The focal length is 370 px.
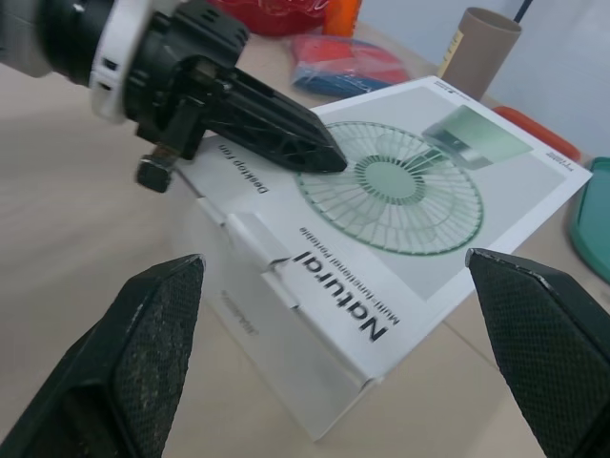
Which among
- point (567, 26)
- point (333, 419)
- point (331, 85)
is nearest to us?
point (333, 419)

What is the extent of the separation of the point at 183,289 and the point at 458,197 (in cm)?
18.0

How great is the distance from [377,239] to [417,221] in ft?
0.096

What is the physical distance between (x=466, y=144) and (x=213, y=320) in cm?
20.6

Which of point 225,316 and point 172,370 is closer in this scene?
point 172,370

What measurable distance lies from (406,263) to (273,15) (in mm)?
449

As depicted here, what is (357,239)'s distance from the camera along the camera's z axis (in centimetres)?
18.1

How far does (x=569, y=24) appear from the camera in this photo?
544mm

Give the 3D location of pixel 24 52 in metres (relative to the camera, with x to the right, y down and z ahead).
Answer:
(-0.111, -0.072, 0.146)

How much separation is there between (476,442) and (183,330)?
0.672 feet

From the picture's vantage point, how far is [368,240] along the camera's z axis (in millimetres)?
182

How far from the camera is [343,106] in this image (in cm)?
26.6

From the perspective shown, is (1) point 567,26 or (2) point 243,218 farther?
(1) point 567,26

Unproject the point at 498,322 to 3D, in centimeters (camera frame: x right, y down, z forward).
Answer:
(4.5, 2.1, 8.7)

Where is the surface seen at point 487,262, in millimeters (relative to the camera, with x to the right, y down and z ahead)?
(45, 7, 92)

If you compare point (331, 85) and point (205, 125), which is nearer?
point (205, 125)

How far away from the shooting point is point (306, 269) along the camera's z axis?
16.4 centimetres

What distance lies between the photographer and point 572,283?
0.234ft

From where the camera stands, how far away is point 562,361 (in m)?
0.065

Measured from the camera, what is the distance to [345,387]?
148mm

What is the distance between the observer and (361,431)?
20.6cm

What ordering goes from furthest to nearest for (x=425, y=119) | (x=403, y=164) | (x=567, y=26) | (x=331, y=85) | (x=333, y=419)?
(x=567, y=26) > (x=331, y=85) > (x=425, y=119) > (x=403, y=164) > (x=333, y=419)

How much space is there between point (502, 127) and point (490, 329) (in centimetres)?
24.2
